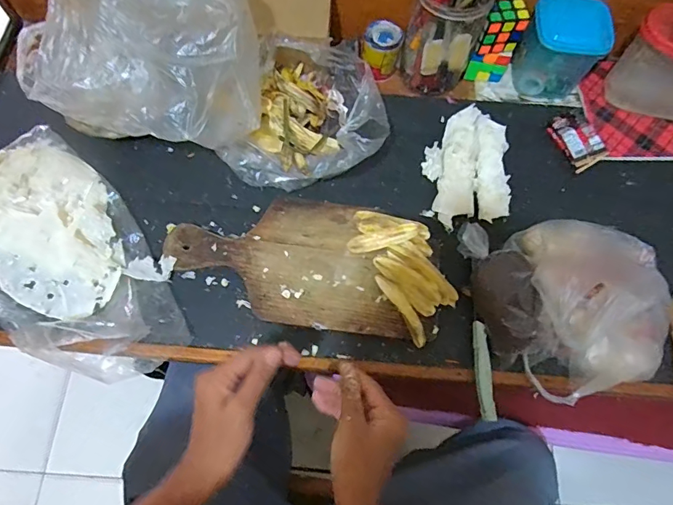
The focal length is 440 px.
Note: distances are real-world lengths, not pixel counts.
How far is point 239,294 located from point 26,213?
0.921ft

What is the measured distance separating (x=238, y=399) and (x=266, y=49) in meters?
0.433

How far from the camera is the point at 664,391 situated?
51.5 cm

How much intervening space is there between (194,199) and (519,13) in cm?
48.5

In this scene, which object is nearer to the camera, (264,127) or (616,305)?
(616,305)

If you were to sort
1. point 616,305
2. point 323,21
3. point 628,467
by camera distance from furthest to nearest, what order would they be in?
1. point 628,467
2. point 323,21
3. point 616,305

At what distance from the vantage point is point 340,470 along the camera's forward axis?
1.283 ft

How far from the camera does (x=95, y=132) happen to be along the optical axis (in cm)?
54.8

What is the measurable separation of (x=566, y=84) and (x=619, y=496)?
0.901 meters

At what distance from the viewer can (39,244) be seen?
503 mm

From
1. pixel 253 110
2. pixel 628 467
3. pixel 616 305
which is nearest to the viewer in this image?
pixel 616 305

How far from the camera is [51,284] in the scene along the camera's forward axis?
20.00 inches

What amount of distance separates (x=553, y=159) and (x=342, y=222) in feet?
1.007

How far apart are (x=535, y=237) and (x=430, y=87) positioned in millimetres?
268

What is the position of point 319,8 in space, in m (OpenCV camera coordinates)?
(-0.023, -0.325, 0.583)

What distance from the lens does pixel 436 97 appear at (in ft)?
2.163

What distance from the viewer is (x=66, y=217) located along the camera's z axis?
51.8 centimetres

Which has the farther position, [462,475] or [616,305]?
[462,475]

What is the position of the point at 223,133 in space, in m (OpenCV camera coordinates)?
(-0.131, -0.137, 0.500)

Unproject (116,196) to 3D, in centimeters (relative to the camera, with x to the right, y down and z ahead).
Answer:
(-29.0, -7.4, 56.3)

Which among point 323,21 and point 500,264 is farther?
point 323,21

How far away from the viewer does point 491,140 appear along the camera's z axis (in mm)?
600

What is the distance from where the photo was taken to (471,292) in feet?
1.747
